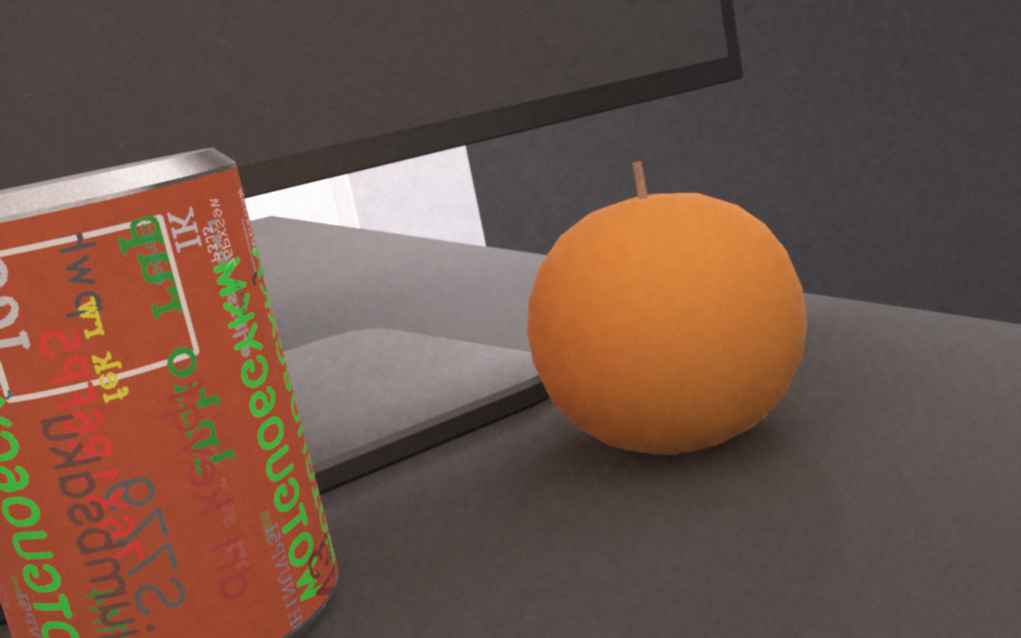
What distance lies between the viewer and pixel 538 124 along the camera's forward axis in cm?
46.9

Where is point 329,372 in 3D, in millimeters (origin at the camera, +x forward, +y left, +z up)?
(446, 74, -22)

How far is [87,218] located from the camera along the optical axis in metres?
0.21

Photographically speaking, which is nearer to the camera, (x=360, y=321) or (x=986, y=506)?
(x=986, y=506)

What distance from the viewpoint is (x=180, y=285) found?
8.64 inches

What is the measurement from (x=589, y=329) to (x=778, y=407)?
8.2 centimetres

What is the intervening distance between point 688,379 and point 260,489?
0.358ft

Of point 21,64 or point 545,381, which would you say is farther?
point 21,64

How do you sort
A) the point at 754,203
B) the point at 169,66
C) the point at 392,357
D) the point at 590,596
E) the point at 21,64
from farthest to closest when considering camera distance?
the point at 754,203 → the point at 392,357 → the point at 169,66 → the point at 21,64 → the point at 590,596

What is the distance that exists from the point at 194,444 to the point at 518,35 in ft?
0.94

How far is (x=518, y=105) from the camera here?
463 millimetres

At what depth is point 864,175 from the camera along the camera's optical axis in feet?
2.65

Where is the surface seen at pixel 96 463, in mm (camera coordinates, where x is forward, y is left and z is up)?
(215, 82, -29)

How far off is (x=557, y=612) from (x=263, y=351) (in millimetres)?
85

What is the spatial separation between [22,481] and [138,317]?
4.1cm

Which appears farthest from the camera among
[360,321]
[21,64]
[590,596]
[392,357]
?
[360,321]

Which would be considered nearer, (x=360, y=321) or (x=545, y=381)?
(x=545, y=381)

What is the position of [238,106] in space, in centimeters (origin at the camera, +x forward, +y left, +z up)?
(39.3, 9.8, 7.7)

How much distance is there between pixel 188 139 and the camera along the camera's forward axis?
384 mm

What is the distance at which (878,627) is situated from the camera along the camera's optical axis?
20.5 cm

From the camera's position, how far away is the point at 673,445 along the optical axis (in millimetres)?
292

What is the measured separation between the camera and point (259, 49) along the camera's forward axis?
1.299ft

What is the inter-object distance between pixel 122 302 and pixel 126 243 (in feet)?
0.04
